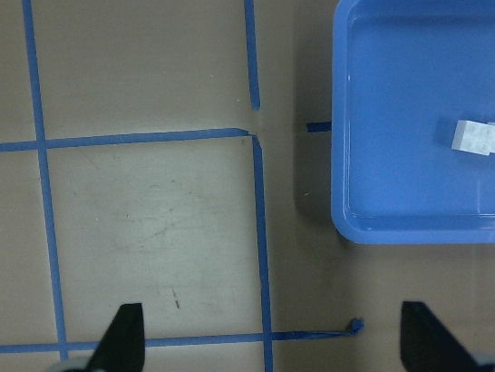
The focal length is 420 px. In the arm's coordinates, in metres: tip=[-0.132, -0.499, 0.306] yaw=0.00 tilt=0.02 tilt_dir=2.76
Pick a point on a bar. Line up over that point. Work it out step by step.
Bar: pixel (488, 138)
Going straight down, the gripper lands at: (258, 179)
Offset right in the picture: about 0.242 m
Offset up in the picture: about 0.045 m
Picture right, in the arm's axes = (cos(yaw), sin(yaw)) = (cos(0.00), sin(0.00)) = (1.000, 0.000)
Picture up, in the arm's axes = (-sin(yaw), cos(yaw)) = (0.000, 1.000)
Move = offset right * picture right + offset up * picture up = 0.242 * (1.000, 0.000) + 0.045 * (0.000, 1.000) = (0.242, 0.045) m
Goal = tip + move = (-0.132, -0.499) + (0.242, 0.045) = (0.110, -0.454) m
Distance to move = sqrt(0.242^2 + 0.045^2) = 0.246 m
Lined up to begin with (within 0.02 m)? 0.246 >= 0.02, so no
